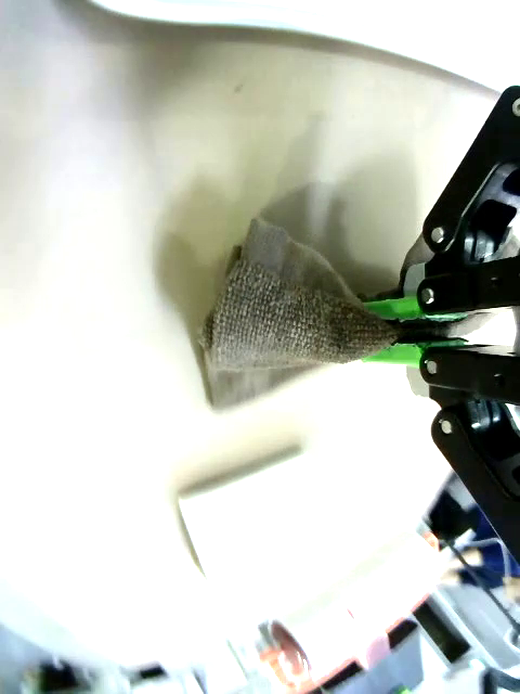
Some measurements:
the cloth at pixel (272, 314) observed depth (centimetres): 12.3
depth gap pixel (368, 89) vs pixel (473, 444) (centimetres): 7.7
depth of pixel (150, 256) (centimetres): 16.9
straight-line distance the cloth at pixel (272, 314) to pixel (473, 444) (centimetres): 7.0
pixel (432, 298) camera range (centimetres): 9.8
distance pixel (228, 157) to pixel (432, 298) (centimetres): 11.1
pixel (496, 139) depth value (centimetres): 7.0
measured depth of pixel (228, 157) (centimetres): 15.8
